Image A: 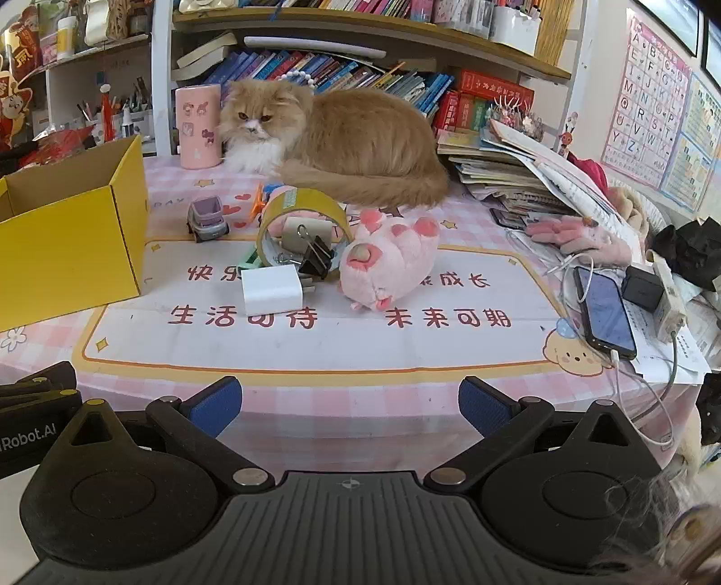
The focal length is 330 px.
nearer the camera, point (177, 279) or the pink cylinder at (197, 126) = Point (177, 279)
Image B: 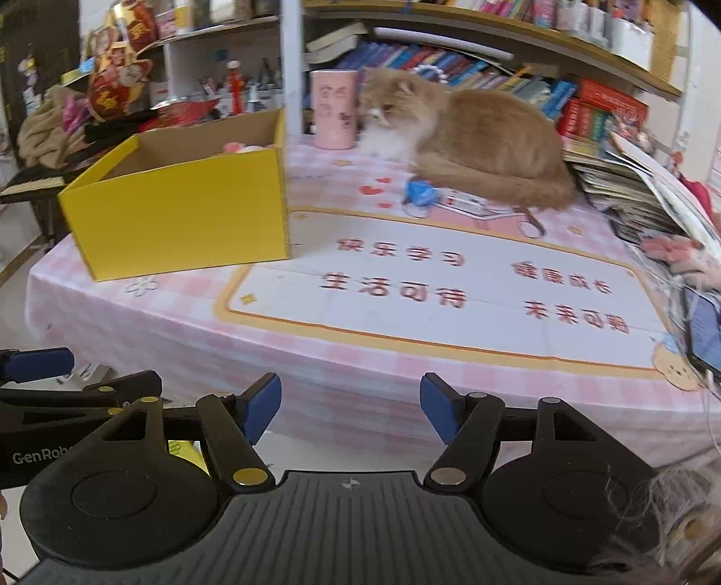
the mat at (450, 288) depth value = 12 inches
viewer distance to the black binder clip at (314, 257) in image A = 13 inches
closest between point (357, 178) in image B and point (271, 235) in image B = Point (271, 235) in image B
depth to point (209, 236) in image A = 14 inches
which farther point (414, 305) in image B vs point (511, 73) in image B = Point (511, 73) in image B
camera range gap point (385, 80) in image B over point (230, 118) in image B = 4 inches
